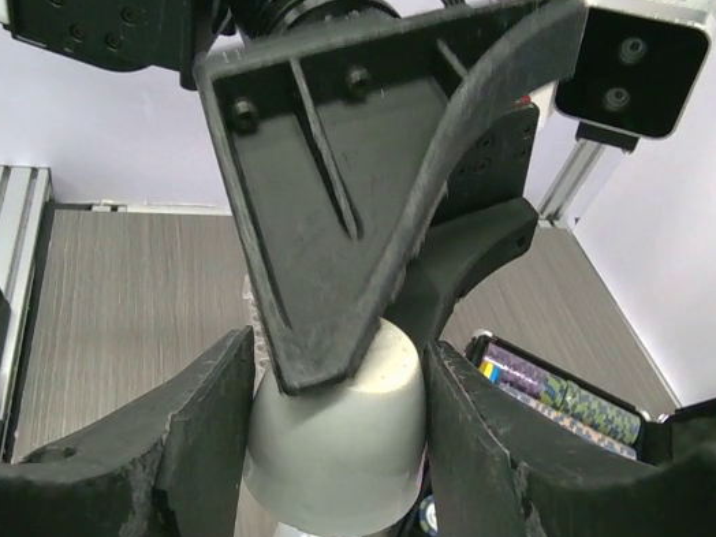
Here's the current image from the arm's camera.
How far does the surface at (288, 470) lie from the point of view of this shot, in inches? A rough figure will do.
5 in.
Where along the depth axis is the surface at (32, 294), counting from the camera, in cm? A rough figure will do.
59 cm.
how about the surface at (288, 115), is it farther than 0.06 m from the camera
Yep.
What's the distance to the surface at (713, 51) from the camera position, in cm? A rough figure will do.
69 cm.
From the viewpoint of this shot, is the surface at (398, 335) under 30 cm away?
Yep.
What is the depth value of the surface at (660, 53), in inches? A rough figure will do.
7 in.
